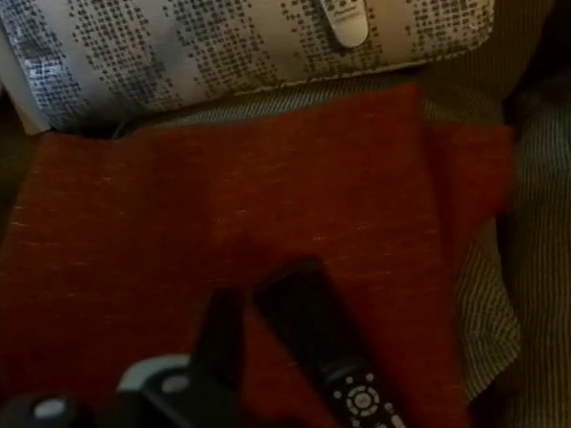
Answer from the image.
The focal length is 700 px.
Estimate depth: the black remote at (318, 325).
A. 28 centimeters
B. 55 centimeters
B.
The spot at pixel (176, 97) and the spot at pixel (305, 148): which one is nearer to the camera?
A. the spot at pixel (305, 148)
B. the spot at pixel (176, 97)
A.
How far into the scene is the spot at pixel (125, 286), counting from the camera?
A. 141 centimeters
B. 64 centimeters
B.
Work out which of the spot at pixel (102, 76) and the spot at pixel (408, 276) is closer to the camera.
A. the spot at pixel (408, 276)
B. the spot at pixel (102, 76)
A.
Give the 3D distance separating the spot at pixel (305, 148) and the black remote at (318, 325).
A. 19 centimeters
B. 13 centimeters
A.
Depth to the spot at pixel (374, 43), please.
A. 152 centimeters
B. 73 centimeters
B.
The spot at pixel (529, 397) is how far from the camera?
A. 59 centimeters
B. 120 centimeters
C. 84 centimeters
A.
